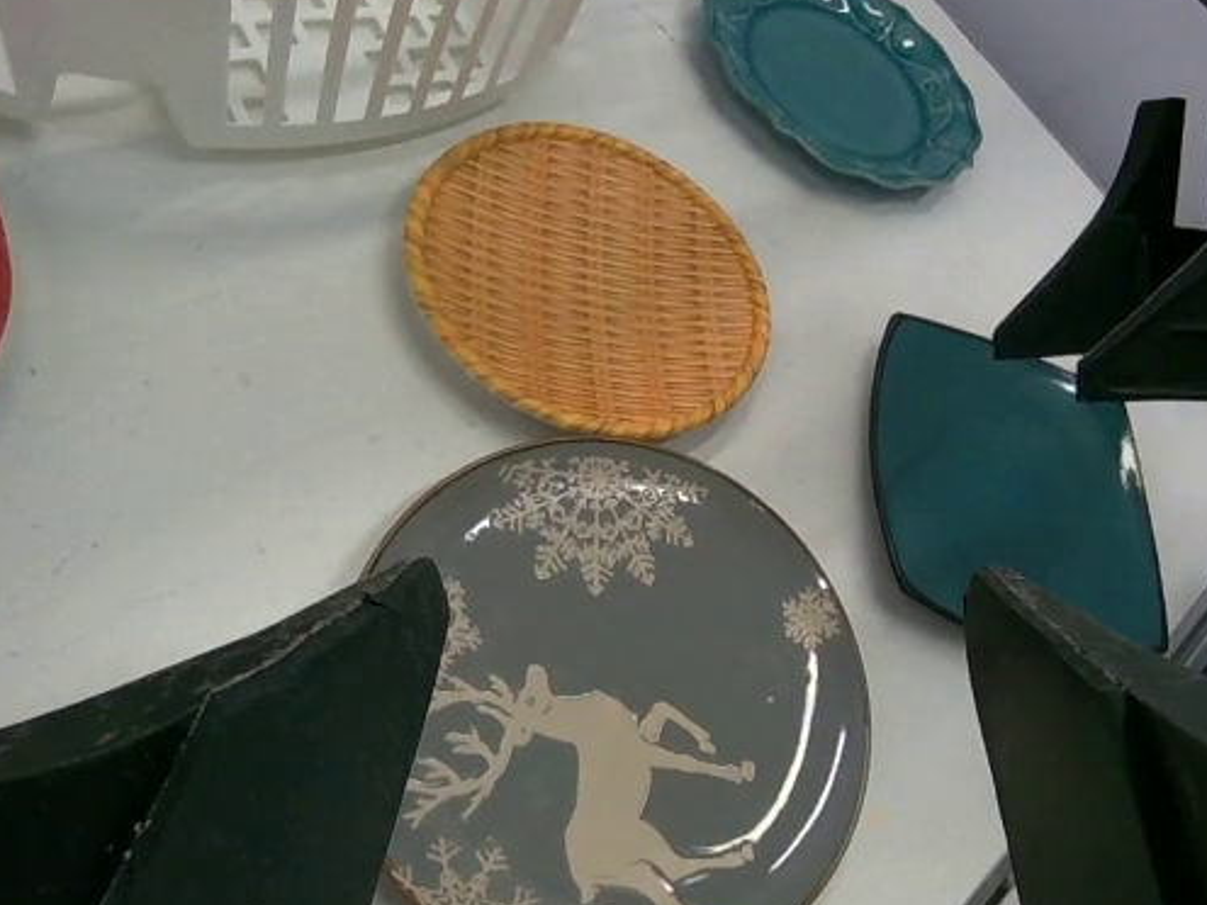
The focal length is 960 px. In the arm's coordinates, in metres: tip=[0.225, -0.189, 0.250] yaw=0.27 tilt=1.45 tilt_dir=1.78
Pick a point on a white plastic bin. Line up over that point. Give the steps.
White plastic bin: at (300, 18)
Going straight down, the gripper lands at: (430, 841)
Offset right in the picture: about -0.111 m
Offset up in the picture: about 0.267 m
Picture right, in the arm's axes = (cos(yaw), sin(yaw)) = (cos(0.27), sin(0.27)) = (0.964, 0.267)
Picture up, in the arm's axes = (-sin(yaw), cos(yaw)) = (-0.267, 0.964)
Move = offset right * picture right + offset up * picture up = -0.111 * (0.964, 0.267) + 0.267 * (-0.267, 0.964) = (-0.178, 0.228) m
New position = tip + move = (0.225, -0.189) + (-0.178, 0.228) = (0.047, 0.039) m
Distance to move = sqrt((-0.178)^2 + 0.228^2) = 0.289 m
Lined up before moving (within 0.02 m)? 0.289 >= 0.02, so no
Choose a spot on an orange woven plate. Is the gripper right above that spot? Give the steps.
Orange woven plate: at (582, 276)
Going straight down, the gripper lands at: (430, 841)
Offset right in the picture: about 0.027 m
Offset up in the picture: about 0.262 m
Picture right, in the arm's axes = (cos(yaw), sin(yaw)) = (cos(0.27), sin(0.27)) = (0.964, 0.267)
Picture up, in the arm's axes = (-sin(yaw), cos(yaw)) = (-0.267, 0.964)
Move = offset right * picture right + offset up * picture up = 0.027 * (0.964, 0.267) + 0.262 * (-0.267, 0.964) = (-0.044, 0.260) m
New position = tip + move = (0.225, -0.189) + (-0.044, 0.260) = (0.181, 0.071) m
Distance to move = sqrt((-0.044)^2 + 0.260^2) = 0.264 m
Lined up (within 0.02 m)? 0.264 >= 0.02, so no
